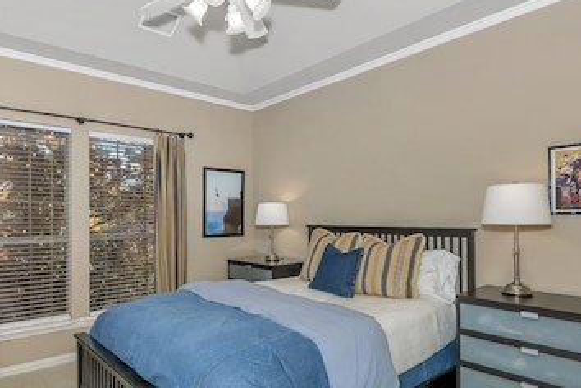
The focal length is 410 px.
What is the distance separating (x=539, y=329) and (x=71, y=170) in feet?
13.2

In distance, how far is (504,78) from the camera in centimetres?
308

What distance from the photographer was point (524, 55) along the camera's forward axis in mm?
3002

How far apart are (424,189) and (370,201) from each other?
23.0 inches

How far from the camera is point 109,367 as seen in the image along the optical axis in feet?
7.13

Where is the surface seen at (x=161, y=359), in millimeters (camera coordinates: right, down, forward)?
(-619, 797, 1881)

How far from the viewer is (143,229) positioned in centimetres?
442

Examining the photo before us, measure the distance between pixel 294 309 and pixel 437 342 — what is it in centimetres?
100

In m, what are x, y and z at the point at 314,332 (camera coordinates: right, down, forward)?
(0.12, 0.71, 2.00)

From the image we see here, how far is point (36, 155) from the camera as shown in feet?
12.5

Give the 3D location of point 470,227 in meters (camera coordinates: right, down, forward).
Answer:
(1.41, 0.28, 3.21)

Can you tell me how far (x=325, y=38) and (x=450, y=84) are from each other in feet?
3.76

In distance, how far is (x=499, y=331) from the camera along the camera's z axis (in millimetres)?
2381

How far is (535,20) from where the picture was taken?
9.71 feet

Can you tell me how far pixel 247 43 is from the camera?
4302 mm

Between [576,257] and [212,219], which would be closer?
[576,257]

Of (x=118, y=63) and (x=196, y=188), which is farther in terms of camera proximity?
(x=196, y=188)

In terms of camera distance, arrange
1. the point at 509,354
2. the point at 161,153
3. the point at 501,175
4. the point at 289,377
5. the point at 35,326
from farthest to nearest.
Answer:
the point at 161,153 → the point at 35,326 → the point at 501,175 → the point at 509,354 → the point at 289,377

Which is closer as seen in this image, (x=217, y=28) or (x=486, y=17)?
(x=486, y=17)

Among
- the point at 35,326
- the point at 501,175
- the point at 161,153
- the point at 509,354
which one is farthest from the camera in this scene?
the point at 161,153

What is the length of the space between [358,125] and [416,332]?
2263 millimetres

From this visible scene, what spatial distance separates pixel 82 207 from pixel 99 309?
1.04m

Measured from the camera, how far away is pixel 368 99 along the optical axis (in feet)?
13.3
